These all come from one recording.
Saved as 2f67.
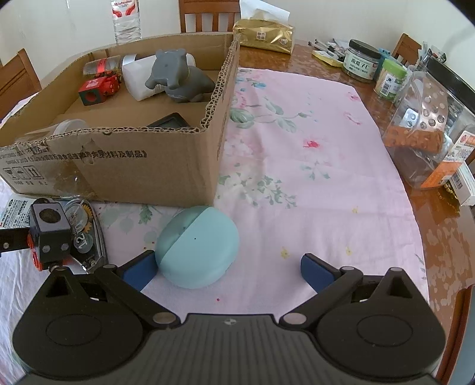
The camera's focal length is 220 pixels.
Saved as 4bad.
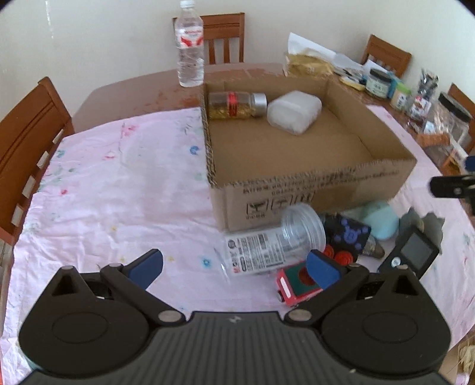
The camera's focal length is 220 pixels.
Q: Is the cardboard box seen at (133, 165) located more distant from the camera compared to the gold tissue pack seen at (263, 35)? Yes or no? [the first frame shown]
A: no
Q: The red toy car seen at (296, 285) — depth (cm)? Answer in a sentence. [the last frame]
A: Looking through the camera, the red toy car seen at (296, 285) is about 15.4 cm away.
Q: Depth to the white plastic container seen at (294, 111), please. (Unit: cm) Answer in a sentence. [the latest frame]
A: The camera is separated from the white plastic container seen at (294, 111) by 30.4 cm.
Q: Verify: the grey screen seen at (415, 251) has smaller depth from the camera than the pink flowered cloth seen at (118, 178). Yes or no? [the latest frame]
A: yes
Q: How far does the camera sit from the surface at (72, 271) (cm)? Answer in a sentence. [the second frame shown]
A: Along the camera's viewing axis, the surface at (72, 271) is 7.4 cm out.
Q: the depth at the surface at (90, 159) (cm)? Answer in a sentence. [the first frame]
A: The surface at (90, 159) lies at roughly 12.2 cm from the camera.
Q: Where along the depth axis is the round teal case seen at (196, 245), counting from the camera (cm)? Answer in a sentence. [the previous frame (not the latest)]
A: Seen from the camera, the round teal case seen at (196, 245) lies at a depth of 12.3 cm.
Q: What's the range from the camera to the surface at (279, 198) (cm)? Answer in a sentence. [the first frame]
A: The estimated depth of the surface at (279, 198) from the camera is 18.0 cm.
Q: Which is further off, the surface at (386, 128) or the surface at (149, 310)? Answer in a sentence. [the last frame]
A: Between the surface at (386, 128) and the surface at (149, 310), the more distant from the lens is the surface at (386, 128).
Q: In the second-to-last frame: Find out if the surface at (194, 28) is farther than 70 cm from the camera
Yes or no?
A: yes
